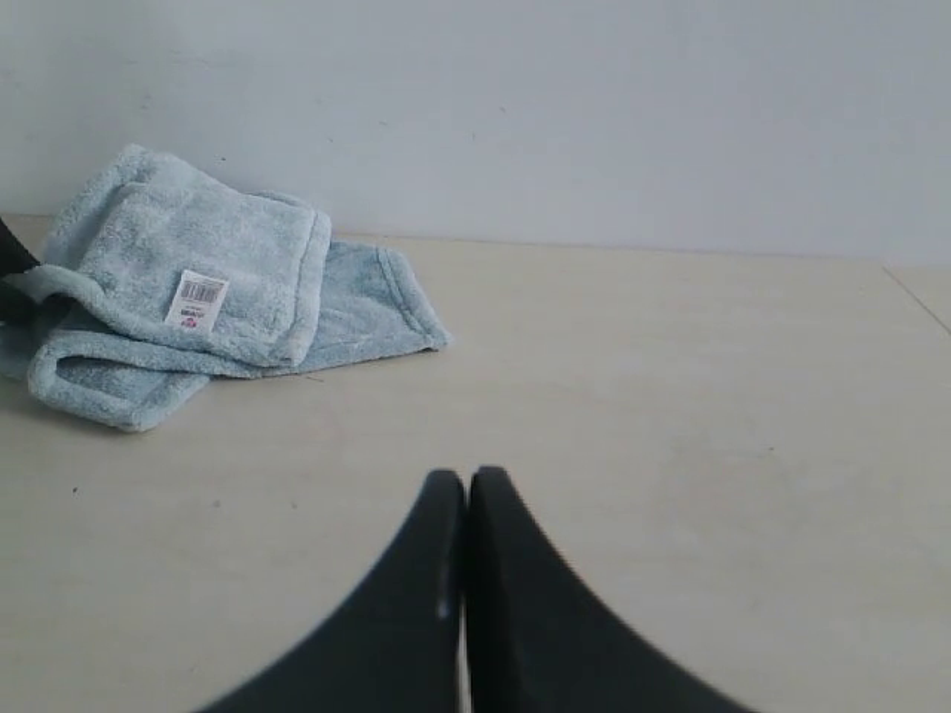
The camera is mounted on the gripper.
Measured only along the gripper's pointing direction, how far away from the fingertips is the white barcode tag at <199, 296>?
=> roughly 35.9 centimeters
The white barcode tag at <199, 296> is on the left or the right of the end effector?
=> left
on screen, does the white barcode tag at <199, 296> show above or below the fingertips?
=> above
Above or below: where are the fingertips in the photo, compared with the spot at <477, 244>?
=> below
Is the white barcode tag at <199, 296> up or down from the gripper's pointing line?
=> down
